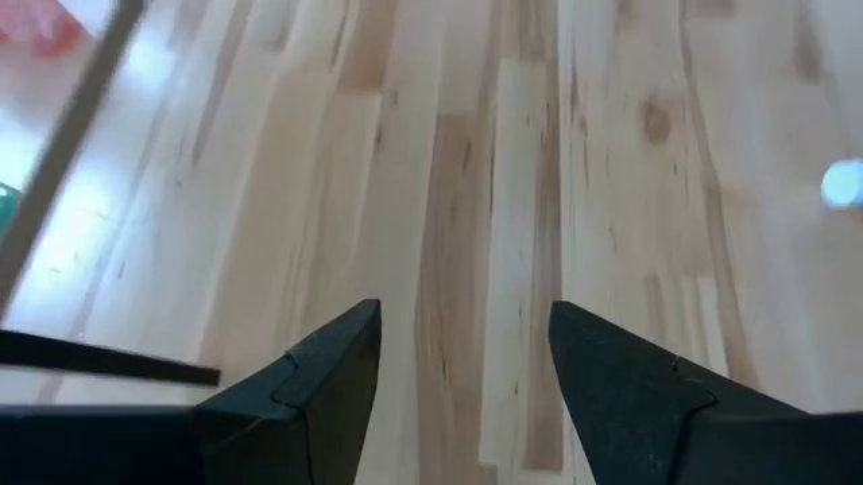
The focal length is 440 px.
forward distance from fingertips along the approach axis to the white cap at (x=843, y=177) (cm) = 16
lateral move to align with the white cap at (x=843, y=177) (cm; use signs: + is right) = +23
